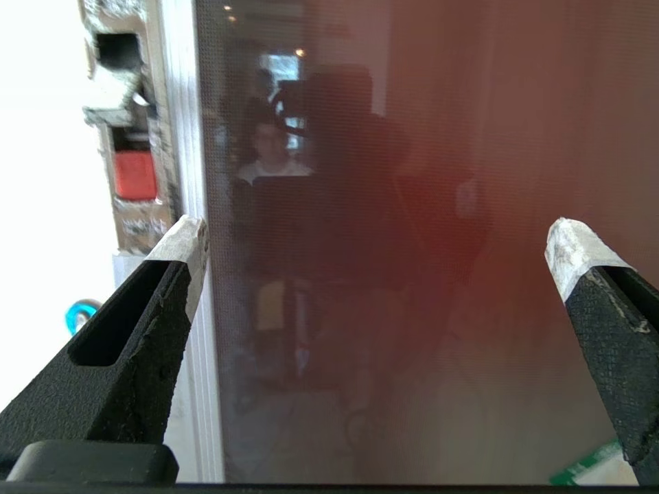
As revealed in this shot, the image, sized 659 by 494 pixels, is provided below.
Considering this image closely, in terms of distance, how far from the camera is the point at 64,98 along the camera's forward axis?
0.43 metres

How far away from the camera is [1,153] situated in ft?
1.48

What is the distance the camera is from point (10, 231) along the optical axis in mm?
475

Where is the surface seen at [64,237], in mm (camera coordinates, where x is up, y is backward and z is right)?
(10, -469, -277)

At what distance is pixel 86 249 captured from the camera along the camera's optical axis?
1.542 ft

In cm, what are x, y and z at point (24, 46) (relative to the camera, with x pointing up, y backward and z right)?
(18.6, -41.5, -28.2)

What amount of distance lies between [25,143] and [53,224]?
3.25 inches

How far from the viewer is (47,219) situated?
46.5 cm

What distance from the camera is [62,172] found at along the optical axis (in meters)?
0.45

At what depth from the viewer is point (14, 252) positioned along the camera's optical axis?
18.94 inches

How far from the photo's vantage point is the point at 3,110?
1.432ft
